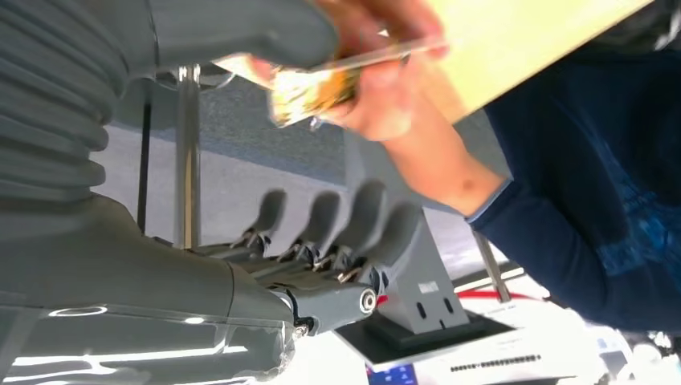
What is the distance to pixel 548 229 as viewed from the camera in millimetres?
348

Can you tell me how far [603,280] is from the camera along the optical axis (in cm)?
35.5

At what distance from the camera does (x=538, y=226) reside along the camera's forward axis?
1.134 feet

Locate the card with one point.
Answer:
(316, 87)
